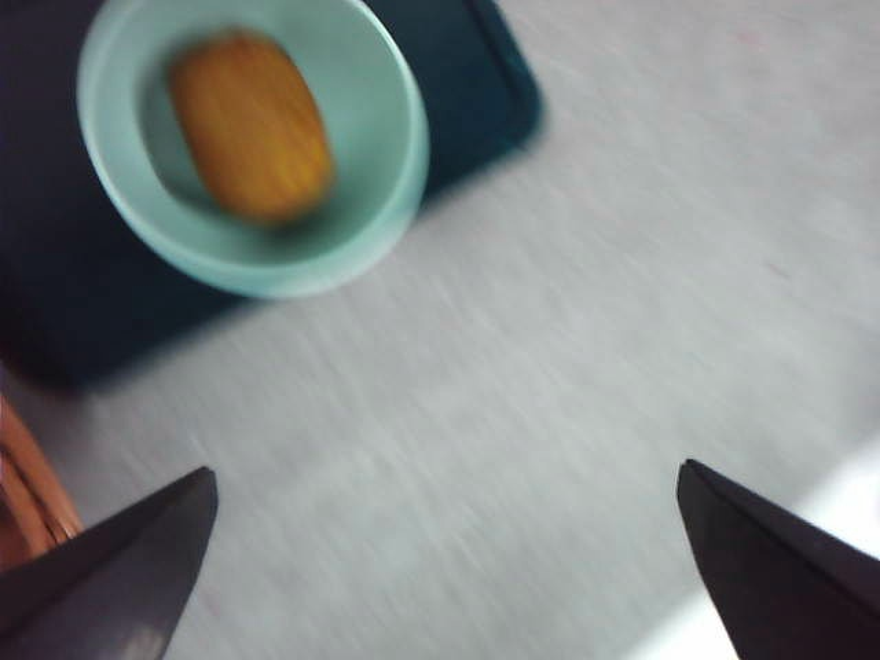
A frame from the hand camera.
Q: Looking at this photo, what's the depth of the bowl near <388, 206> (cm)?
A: Approximately 26.1cm.
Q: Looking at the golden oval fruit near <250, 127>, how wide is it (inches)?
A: Approximately 2.2in.
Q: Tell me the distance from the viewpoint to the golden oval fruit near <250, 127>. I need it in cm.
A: Approximately 25.0cm.
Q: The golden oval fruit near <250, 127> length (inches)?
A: Approximately 3.1in.
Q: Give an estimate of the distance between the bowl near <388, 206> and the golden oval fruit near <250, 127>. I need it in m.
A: Approximately 0.062m.
